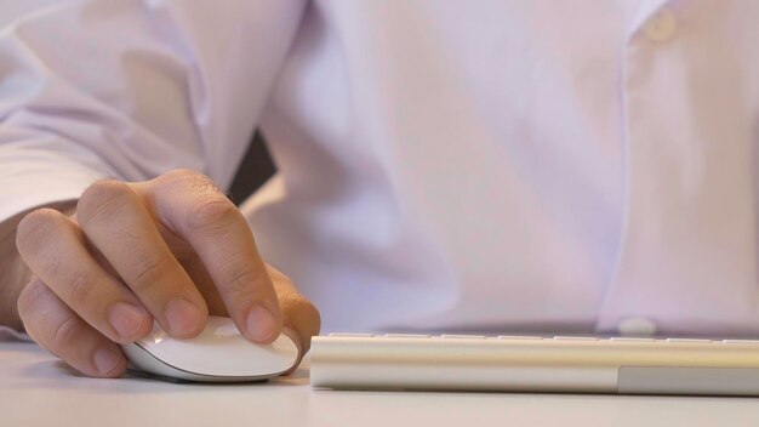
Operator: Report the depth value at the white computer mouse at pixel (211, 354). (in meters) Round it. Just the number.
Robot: 0.63
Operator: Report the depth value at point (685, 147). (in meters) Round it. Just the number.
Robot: 0.92
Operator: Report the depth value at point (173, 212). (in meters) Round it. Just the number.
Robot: 0.68
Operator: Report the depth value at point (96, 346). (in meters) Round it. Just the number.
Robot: 0.66
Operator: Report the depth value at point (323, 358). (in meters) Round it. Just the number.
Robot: 0.61
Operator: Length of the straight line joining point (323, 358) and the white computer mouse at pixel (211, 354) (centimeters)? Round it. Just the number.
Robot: 5
